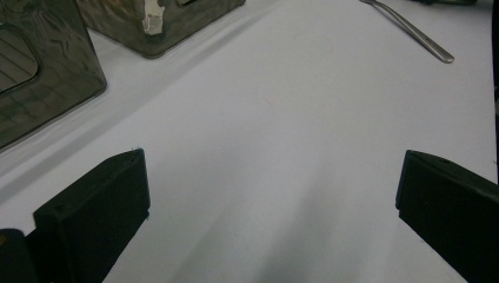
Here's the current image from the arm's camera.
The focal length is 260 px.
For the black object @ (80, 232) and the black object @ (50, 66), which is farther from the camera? the black object @ (50, 66)
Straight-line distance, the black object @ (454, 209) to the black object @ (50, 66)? 198 millimeters
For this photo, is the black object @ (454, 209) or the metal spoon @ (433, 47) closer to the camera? the black object
